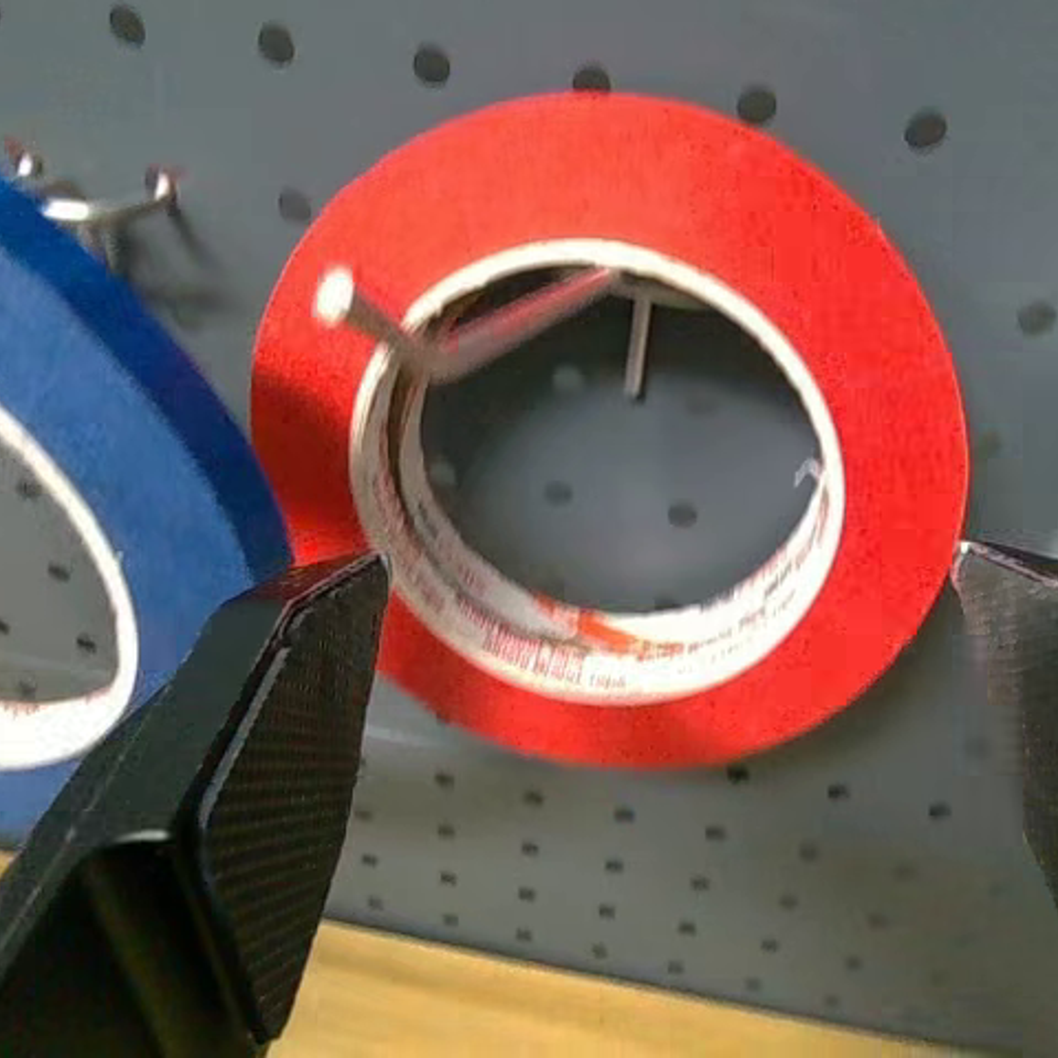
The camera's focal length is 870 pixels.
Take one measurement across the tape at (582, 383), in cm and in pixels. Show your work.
True size ≈ 12.6 cm
Edges: (408, 144), (827, 717)
Size in pixels = √((827 - 408)² + (717 - 144)²) = 710 px
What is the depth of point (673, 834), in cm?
24.0
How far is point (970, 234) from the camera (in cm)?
13.9
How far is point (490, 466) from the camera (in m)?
0.172
